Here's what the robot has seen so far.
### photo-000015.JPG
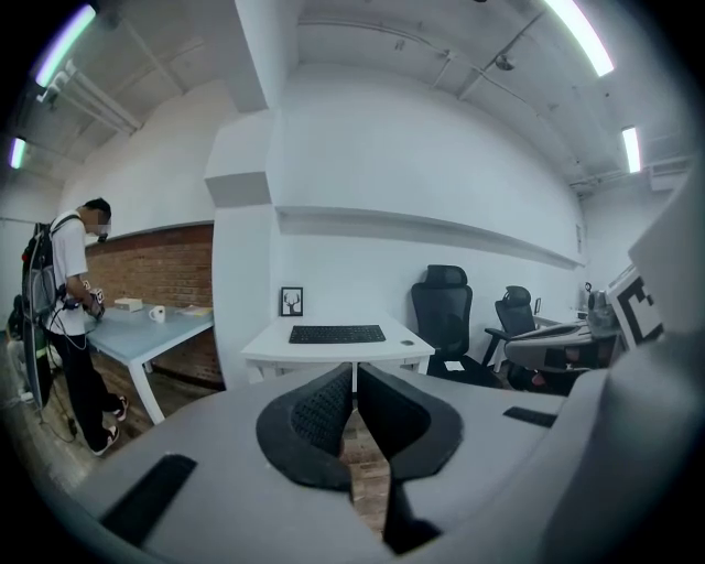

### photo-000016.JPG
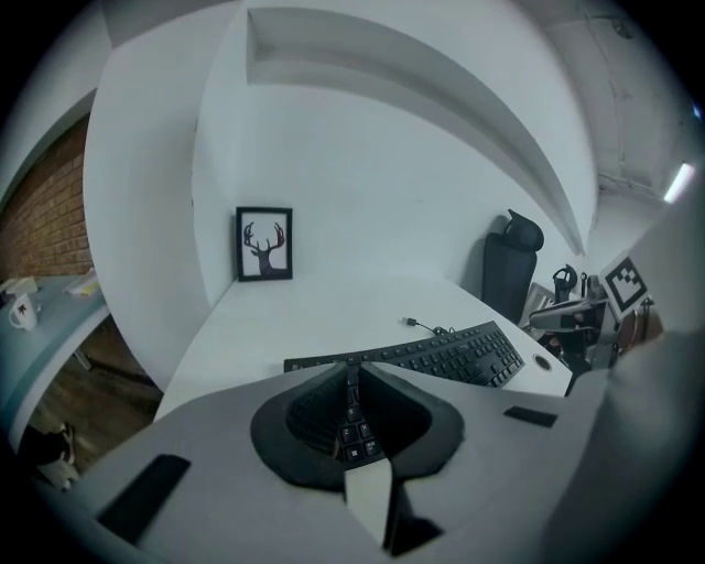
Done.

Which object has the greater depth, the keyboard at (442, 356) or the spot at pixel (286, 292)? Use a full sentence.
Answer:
For the keyboard at (442, 356) versus the spot at pixel (286, 292), the deeper object is the spot at pixel (286, 292).
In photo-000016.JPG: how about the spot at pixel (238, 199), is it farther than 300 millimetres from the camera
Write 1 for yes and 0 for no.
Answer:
1
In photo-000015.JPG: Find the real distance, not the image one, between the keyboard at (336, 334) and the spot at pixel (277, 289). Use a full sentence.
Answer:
The distance from the keyboard at (336, 334) to the spot at pixel (277, 289) is 544 millimetres.
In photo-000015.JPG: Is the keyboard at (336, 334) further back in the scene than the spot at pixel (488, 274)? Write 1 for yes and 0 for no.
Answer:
0
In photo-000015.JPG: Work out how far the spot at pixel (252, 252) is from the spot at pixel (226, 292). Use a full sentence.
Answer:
The actual distance between the spot at pixel (252, 252) and the spot at pixel (226, 292) is close to 304 millimetres.
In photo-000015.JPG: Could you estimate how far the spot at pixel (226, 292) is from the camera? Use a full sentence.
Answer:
The spot at pixel (226, 292) is at a depth of 880 millimetres.
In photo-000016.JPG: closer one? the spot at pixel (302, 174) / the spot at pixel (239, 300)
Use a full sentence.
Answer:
Measured from the camera, the closer of the spot at pixel (302, 174) and the spot at pixel (239, 300) is the spot at pixel (239, 300).
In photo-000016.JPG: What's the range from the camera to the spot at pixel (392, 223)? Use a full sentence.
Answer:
From the look of it, the spot at pixel (392, 223) is 527 millimetres from the camera.
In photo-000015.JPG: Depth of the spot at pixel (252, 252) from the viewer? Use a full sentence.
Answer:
Relative to the camera, the spot at pixel (252, 252) sits at a depth of 895 millimetres.
